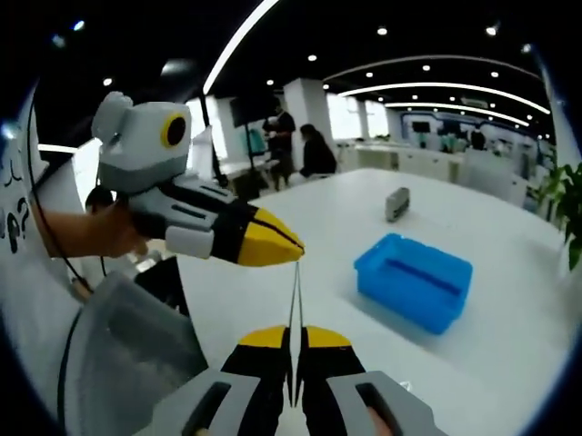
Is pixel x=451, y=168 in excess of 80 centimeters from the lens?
yes
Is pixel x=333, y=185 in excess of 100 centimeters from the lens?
no
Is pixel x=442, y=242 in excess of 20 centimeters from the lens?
yes
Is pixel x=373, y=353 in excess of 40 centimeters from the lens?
no
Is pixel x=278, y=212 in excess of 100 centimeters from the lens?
no
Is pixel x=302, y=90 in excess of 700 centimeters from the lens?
no
